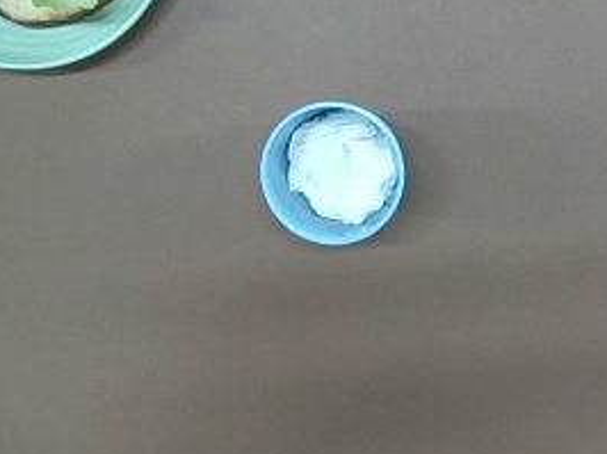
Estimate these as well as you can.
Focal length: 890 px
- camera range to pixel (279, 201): 20.4 inches
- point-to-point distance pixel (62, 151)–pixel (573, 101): 13.3 inches
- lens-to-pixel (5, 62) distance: 23.4 inches
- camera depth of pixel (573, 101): 22.1 inches
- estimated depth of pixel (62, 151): 24.4 inches
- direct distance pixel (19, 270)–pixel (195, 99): 6.7 inches
